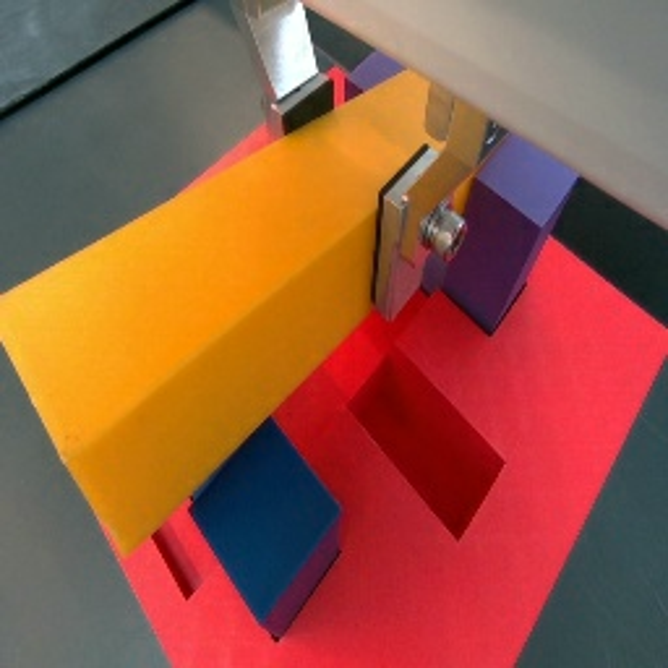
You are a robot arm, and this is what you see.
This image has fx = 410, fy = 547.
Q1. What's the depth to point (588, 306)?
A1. approx. 20.0 cm

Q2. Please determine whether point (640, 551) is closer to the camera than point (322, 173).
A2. nope

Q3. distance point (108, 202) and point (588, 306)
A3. approx. 31.6 cm

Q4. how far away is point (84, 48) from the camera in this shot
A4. approx. 36.3 cm

